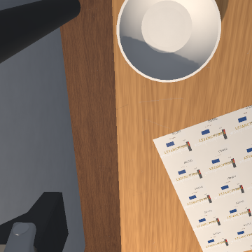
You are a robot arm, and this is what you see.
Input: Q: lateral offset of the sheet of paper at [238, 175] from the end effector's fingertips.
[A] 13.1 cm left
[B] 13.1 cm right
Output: B
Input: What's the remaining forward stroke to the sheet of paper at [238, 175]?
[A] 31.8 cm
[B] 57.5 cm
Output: A
